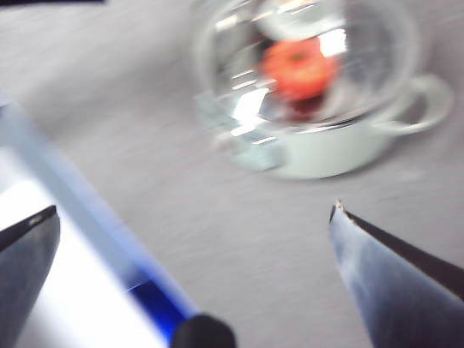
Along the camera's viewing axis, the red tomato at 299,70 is 43.8 cm out.
